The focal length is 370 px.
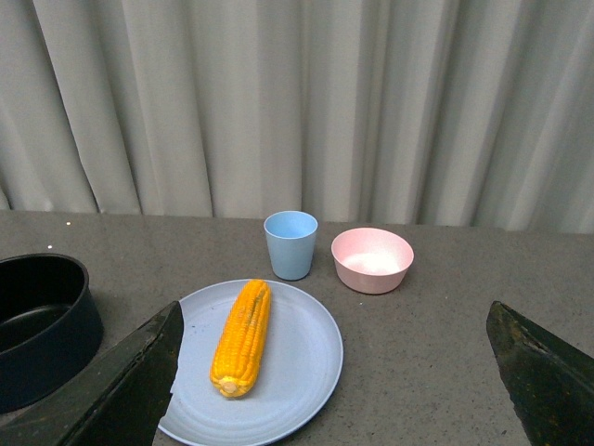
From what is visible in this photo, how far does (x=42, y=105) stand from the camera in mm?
614

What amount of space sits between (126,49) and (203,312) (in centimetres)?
43.0

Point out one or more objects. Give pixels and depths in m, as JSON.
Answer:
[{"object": "corn", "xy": [242, 337], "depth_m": 0.391}]

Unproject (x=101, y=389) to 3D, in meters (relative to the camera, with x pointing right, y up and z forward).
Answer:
(-0.036, -0.030, 0.067)

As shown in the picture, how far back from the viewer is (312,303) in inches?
18.86

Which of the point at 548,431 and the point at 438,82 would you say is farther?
the point at 438,82

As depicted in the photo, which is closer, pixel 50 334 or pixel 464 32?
pixel 50 334

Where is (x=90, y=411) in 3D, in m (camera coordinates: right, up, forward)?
(-0.035, -0.031, 0.063)

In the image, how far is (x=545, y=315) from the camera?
499 millimetres

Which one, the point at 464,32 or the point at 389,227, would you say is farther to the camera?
the point at 389,227

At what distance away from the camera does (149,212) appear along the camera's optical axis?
2.424 ft

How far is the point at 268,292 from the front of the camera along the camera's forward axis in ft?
1.591

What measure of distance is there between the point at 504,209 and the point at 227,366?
59.7 cm

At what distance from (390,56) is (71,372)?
0.624 meters

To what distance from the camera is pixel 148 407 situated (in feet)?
0.266

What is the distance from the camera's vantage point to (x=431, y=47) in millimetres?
557

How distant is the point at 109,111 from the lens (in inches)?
24.46

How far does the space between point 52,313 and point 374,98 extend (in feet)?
1.923
